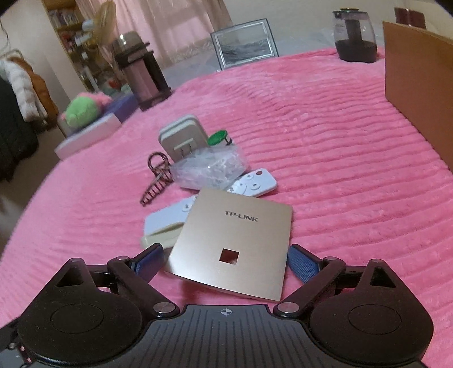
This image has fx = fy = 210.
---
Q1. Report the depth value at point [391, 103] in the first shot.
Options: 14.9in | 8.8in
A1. 8.8in

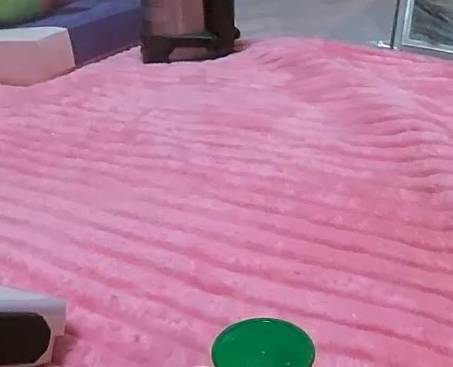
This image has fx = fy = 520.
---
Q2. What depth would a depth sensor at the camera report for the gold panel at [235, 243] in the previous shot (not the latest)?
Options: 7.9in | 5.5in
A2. 5.5in

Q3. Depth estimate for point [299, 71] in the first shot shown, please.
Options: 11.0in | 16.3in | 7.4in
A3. 16.3in

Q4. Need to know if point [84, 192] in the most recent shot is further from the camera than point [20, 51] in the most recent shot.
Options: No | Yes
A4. No

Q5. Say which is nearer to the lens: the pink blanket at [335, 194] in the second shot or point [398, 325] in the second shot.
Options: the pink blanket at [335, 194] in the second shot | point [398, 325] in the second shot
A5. point [398, 325] in the second shot

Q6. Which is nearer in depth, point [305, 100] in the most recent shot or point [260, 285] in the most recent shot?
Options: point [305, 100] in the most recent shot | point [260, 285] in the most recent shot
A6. point [260, 285] in the most recent shot

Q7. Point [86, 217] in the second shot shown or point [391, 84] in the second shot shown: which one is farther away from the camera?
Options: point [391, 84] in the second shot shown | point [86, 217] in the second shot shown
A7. point [391, 84] in the second shot shown

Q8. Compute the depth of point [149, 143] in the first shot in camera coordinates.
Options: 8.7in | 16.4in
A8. 16.4in

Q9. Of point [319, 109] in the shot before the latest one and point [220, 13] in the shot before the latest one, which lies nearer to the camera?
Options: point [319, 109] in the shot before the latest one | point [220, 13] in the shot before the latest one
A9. point [319, 109] in the shot before the latest one

